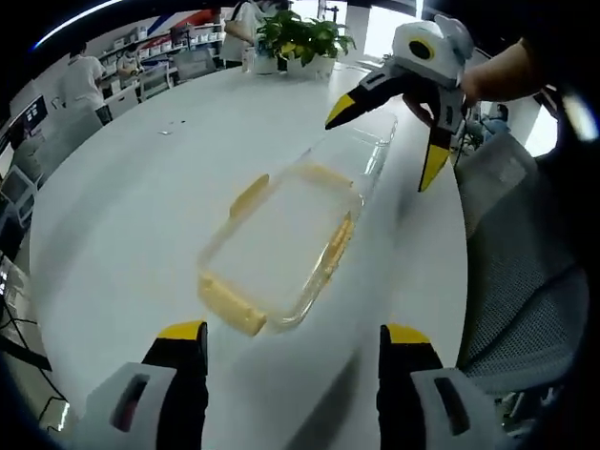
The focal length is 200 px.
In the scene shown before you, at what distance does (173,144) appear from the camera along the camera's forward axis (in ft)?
1.009

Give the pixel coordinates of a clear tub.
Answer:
(368, 153)

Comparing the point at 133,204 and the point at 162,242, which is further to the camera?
the point at 133,204

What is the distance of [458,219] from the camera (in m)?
0.242

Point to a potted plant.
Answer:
(299,39)

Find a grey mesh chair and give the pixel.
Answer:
[513,282]

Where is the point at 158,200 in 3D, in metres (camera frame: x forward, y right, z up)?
(0.219, -0.186, 0.034)

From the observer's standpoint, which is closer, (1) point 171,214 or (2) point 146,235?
(2) point 146,235

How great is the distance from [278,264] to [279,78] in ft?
2.596

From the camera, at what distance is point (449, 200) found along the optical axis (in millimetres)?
267

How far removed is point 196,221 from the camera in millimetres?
203

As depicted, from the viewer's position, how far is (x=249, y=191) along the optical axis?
0.616 ft

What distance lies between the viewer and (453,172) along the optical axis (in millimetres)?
334

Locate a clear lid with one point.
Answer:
[279,244]

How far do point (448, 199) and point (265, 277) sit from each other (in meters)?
0.309

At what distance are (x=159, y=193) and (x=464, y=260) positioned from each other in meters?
0.419

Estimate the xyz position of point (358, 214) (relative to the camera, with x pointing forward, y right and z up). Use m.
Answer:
(0.224, 0.066, 0.012)

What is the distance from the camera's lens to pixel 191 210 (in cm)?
21.3

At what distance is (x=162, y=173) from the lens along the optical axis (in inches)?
9.98

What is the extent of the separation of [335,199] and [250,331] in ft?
0.554

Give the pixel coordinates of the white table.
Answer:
(117, 206)

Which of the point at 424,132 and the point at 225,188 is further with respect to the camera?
the point at 424,132
